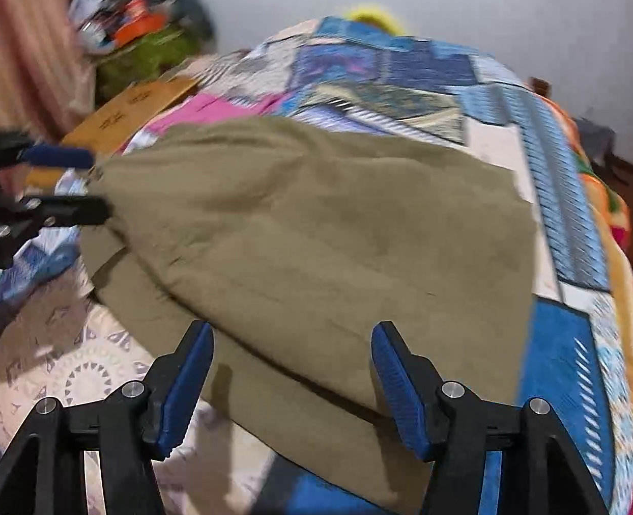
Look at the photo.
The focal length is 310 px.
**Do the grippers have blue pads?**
Yes, blue pads on black fingers.

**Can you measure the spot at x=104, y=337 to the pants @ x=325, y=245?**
13.4 cm

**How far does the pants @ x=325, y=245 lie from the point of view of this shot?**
18.0 cm

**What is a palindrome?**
It is a word or phrase that reads the same forwards and backwards.

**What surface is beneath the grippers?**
A bed-like surface covered with a colorful patchwork cloth.

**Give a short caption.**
Robot grippers around folded olive-brown fabric

